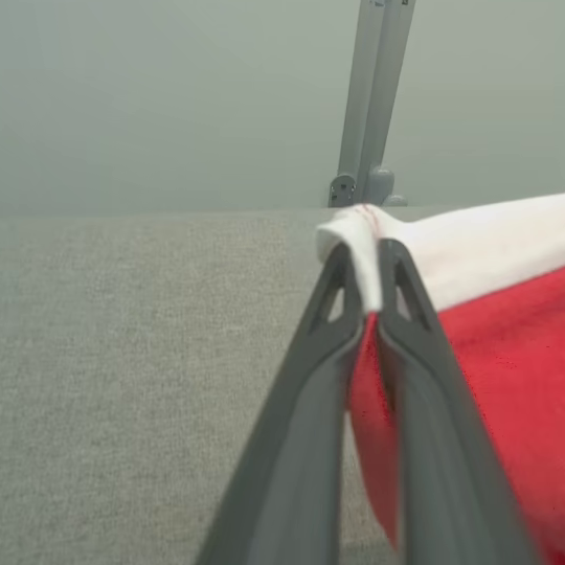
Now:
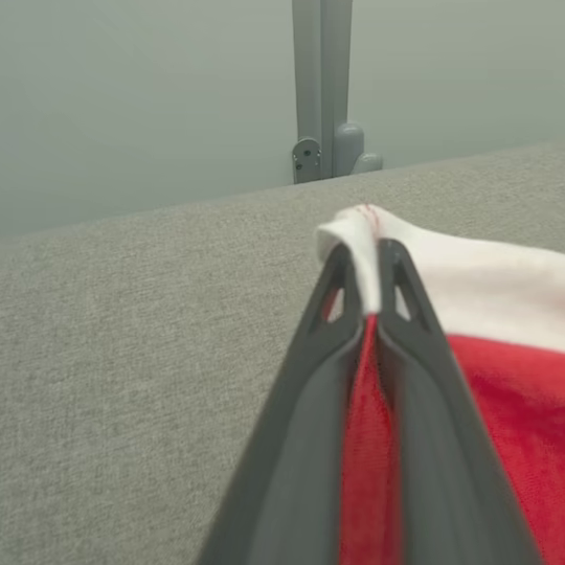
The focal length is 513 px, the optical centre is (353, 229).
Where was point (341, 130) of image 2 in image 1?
[375, 171]
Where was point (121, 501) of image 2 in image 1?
[219, 399]
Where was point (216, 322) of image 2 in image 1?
[284, 296]
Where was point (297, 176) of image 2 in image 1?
[331, 204]
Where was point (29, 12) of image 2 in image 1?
[139, 39]
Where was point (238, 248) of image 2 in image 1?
[300, 247]
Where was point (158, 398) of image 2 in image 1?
[243, 339]
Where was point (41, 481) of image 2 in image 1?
[162, 379]
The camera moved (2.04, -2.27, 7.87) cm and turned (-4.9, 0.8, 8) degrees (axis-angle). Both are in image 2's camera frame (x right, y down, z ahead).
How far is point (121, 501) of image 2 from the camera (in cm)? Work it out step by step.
Same point in image 1: (219, 399)
Lens distortion: too large to triangulate
Depth ≈ 16.6 cm
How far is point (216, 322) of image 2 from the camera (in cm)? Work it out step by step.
Same point in image 1: (284, 296)
Lens distortion: small
With the camera's turn undone = (284, 296) rotated by (4.9, -0.8, -8) degrees = (284, 261)
Disparity in x = 284 - 216 = 68 px
Pixels from centre = 284 - 353 = -69 px
Depth = (focal length × move right - pixels from centre × move ahead) / disparity = (513 × 2.04 - (-69) × 7.87) / 68 = (1046.52 - (-543.03)) / 68 = 1589.55 / 68 = 23.4 cm
